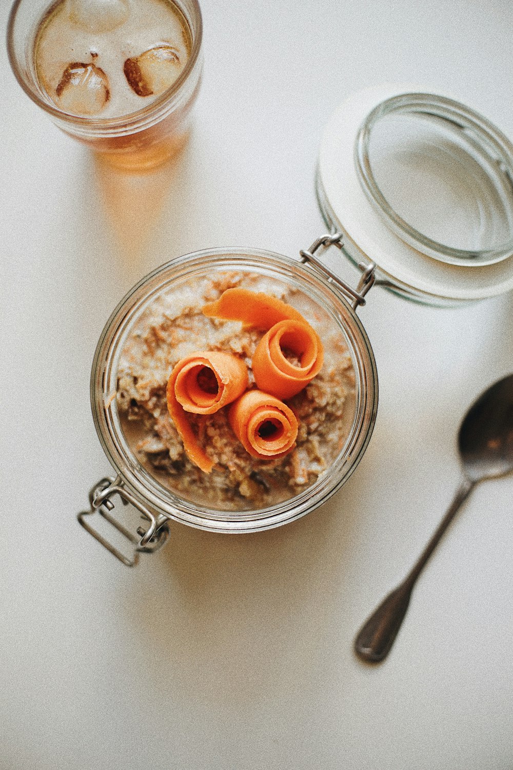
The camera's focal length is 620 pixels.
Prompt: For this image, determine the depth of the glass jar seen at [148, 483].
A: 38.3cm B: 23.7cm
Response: B: 23.7cm

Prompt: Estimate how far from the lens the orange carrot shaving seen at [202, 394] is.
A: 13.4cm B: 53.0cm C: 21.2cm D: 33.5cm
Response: C: 21.2cm

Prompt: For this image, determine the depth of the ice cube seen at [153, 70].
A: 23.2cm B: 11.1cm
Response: A: 23.2cm

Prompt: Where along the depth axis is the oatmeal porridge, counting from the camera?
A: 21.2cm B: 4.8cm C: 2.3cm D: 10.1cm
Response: A: 21.2cm

